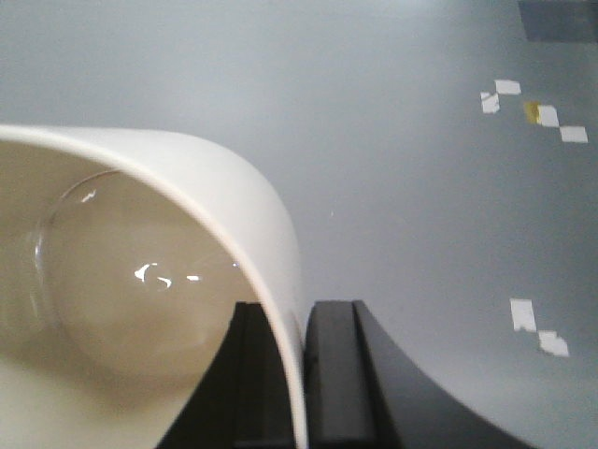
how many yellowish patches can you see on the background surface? just one
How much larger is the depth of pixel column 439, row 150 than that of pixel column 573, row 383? Roughly 27.9cm
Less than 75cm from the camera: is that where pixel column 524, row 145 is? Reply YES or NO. NO
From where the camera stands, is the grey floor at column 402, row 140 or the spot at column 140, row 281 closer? The spot at column 140, row 281
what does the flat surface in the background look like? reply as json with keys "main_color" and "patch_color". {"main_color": "grey", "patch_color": "white"}
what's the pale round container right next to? the pale round container is right next to the black gripper fingers at the bottom of the photo.
